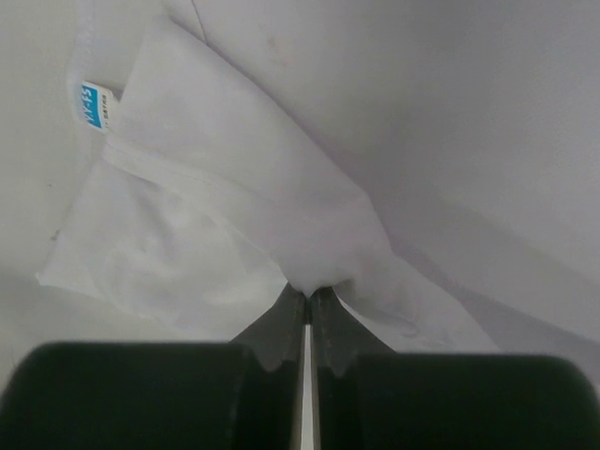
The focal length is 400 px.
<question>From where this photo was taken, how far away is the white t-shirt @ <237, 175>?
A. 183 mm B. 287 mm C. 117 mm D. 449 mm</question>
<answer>A</answer>
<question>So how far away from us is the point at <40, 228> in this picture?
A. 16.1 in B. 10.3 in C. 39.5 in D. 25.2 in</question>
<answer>B</answer>
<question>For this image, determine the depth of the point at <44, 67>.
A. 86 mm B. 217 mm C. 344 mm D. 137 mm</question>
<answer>B</answer>
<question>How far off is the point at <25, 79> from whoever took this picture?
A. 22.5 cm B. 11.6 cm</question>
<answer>A</answer>
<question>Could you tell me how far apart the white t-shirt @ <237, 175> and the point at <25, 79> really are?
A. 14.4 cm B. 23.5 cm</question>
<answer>A</answer>
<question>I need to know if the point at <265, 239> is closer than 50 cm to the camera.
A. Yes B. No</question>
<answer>A</answer>
